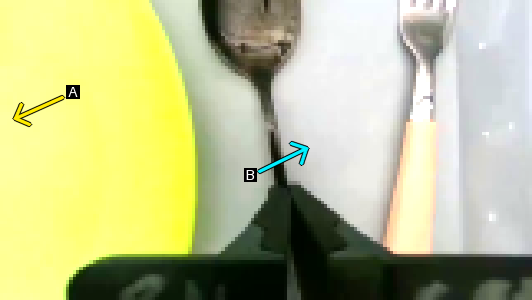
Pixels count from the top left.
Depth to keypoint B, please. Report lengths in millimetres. 114 mm
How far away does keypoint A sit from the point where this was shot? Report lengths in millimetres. 114 mm
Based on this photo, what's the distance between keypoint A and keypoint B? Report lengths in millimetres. 125 mm
